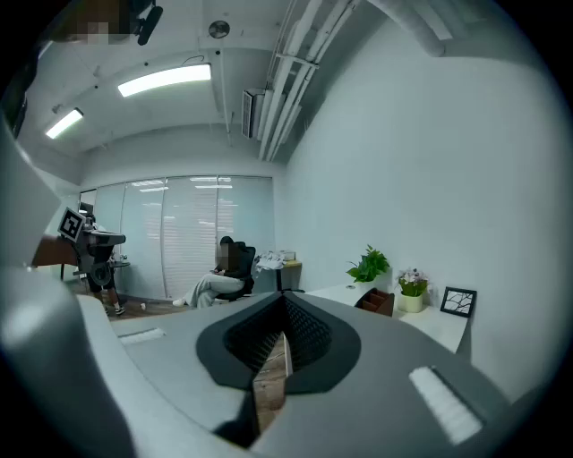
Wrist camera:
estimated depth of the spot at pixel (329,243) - 4.4 ft
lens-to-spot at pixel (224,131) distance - 7.8 ft
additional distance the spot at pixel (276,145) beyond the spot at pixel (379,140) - 4.8 ft
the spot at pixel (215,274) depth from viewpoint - 5.3 ft
